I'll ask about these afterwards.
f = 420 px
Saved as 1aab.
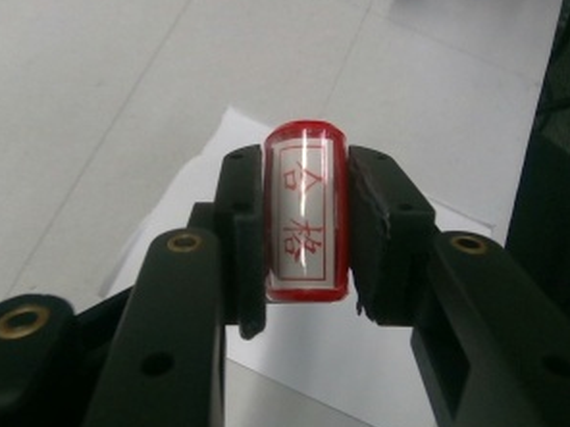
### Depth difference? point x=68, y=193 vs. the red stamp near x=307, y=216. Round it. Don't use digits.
Eight centimetres.

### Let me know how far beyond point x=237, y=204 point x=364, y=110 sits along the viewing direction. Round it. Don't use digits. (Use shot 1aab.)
Thirteen centimetres.

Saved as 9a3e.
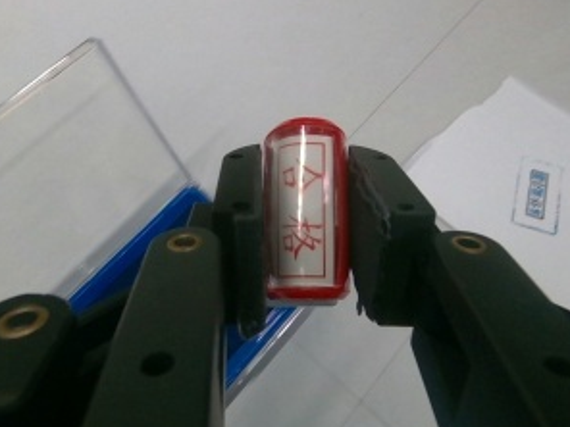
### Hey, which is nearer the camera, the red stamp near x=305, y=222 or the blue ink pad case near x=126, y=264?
The red stamp.

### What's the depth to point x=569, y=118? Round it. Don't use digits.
Twenty-five centimetres.

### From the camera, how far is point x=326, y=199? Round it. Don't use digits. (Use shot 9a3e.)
Eleven centimetres.

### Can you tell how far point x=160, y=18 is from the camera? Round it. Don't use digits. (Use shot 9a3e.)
Twenty-eight centimetres.

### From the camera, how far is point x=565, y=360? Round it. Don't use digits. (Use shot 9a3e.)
Five centimetres.

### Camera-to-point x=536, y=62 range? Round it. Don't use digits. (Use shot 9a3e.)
Twenty-seven centimetres.

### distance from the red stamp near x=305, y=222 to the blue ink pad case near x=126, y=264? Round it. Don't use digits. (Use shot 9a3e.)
Thirteen centimetres.

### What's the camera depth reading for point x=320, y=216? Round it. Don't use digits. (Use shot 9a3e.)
Ten centimetres.

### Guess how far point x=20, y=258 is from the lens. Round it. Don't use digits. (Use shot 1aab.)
Eighteen centimetres.

